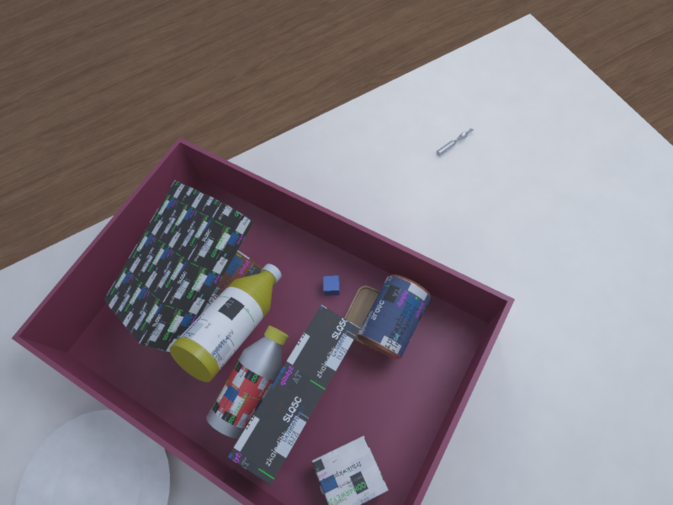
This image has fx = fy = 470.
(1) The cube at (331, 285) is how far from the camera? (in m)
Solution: About 0.768 m
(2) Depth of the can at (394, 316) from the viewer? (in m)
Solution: About 0.675 m
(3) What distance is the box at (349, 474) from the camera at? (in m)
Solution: About 0.633 m
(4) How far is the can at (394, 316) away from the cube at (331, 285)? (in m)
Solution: About 0.135 m
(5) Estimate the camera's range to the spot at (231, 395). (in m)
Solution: About 0.596 m
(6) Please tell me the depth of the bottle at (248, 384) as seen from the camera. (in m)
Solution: About 0.595 m
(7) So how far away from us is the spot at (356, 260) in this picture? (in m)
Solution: About 0.810 m
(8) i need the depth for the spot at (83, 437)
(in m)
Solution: About 0.719 m
